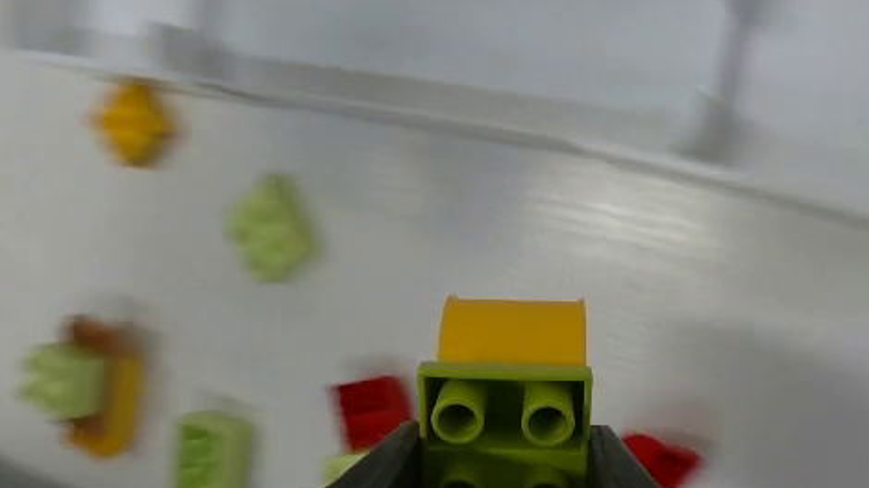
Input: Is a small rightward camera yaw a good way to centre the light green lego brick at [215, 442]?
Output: no
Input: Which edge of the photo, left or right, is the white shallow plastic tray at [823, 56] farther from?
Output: left
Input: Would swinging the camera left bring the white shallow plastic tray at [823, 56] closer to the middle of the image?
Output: no
